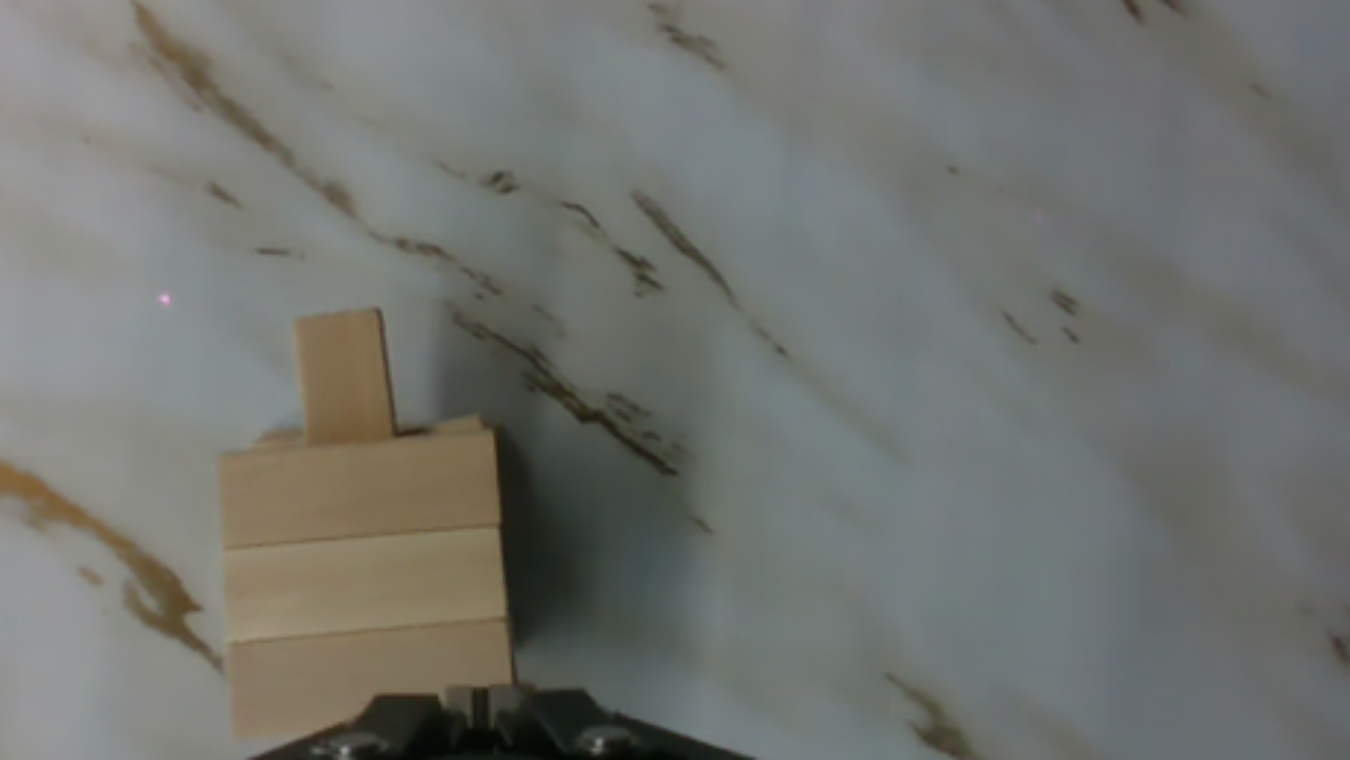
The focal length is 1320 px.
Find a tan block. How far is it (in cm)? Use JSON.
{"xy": [305, 679], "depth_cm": 34.5}
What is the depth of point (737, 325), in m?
0.423
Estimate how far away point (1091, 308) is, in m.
0.424
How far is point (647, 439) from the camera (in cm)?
42.3
